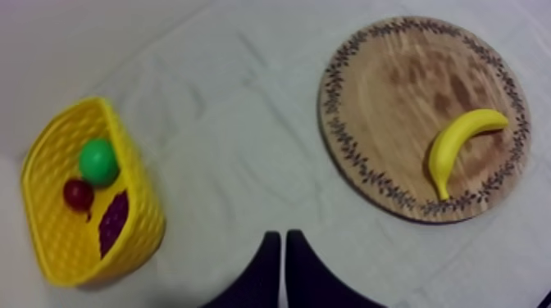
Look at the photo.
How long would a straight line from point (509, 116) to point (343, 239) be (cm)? ~30.1 cm
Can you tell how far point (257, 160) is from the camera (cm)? ~43.1 cm
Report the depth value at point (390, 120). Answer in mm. ~403 mm
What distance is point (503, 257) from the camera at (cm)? ~31.5 cm
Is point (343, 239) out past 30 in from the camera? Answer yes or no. no
